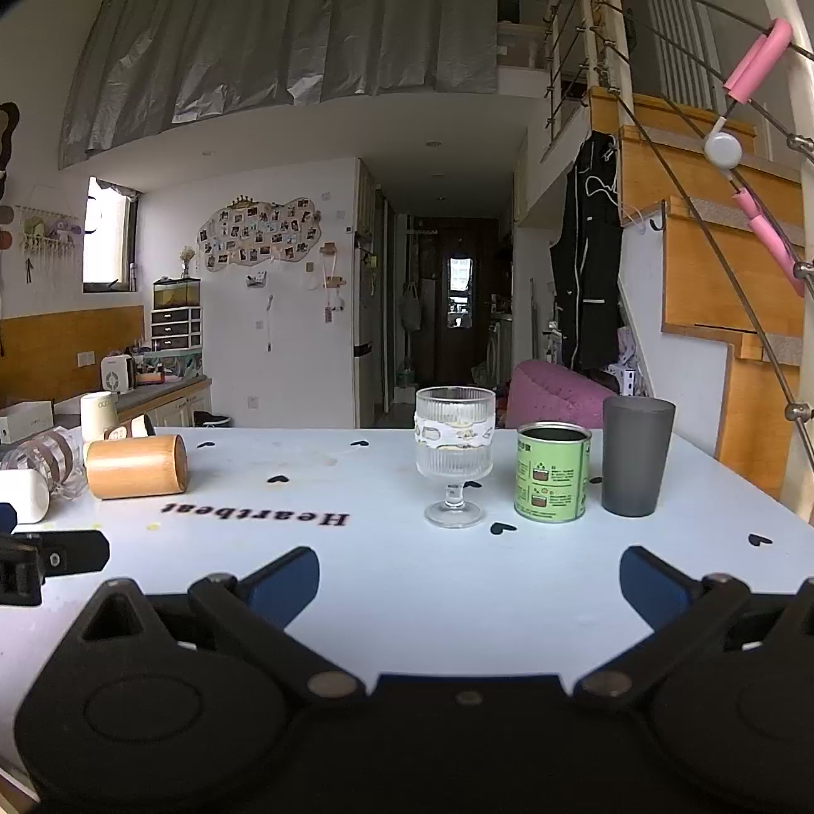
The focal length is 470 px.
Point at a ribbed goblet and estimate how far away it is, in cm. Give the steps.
Position in the image: (455, 452)
Edge pixels: (415, 457), (492, 457)
Size in pixels = 492 − 415 = 77 px
Actual size ≈ 6.9 cm
Distance = focal length × actual size / size in pixels = 470 × 6.9 / 77 = 42.1 cm
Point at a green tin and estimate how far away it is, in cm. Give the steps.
Position in the image: (552, 471)
Edge pixels: (515, 469), (589, 475)
Size in pixels = √((589 − 515)² + (475 − 469)²) = 74 px
Actual size ≈ 7.0 cm
Distance = focal length × actual size / size in pixels = 470 × 7.0 / 74 = 44.5 cm
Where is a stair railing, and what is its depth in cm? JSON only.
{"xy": [813, 249], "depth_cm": 41.4}
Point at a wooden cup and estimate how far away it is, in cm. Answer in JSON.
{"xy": [136, 467], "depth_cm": 42.2}
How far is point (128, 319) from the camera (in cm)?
250.8
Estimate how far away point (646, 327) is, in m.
0.884
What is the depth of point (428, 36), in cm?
151.9
